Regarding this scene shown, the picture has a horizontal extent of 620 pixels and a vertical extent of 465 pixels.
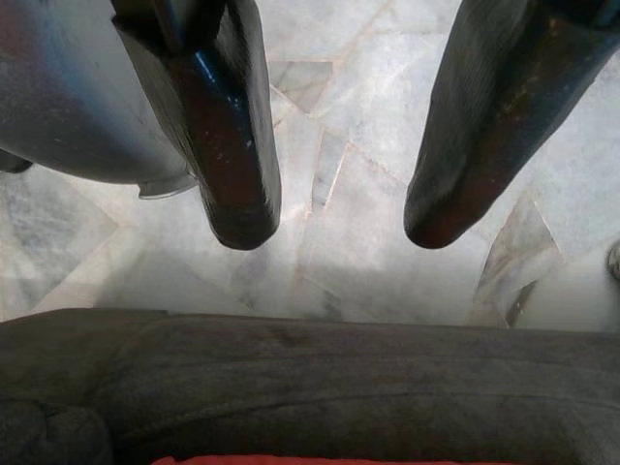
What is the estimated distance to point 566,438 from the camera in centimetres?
28.7

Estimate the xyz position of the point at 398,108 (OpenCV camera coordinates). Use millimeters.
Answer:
(148, -219, 665)

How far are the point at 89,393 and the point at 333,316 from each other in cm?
45.6

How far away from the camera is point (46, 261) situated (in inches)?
23.61

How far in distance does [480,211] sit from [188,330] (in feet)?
0.982

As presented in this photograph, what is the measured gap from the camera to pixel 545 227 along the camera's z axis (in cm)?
72.2

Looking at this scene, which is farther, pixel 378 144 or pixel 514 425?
pixel 378 144

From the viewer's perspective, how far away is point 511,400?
1.005 feet

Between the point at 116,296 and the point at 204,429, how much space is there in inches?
17.74

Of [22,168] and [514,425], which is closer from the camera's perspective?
[514,425]

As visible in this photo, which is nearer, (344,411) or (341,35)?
(344,411)

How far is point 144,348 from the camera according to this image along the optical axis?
29.9 centimetres

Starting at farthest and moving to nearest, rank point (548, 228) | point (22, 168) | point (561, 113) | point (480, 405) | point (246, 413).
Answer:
point (548, 228), point (22, 168), point (480, 405), point (246, 413), point (561, 113)

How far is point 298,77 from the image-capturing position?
63.7cm

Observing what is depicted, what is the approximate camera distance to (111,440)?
0.227m

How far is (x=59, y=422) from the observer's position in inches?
7.79

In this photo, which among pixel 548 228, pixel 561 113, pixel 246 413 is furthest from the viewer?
pixel 548 228

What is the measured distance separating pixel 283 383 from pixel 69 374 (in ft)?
0.542

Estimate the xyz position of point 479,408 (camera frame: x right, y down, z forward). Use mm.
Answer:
(128, 135, 293)

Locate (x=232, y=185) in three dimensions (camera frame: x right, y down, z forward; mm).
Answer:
(-15, -9, 69)

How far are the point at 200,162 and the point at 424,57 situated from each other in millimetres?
707

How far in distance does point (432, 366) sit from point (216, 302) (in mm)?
411

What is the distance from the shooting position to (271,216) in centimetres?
9.3
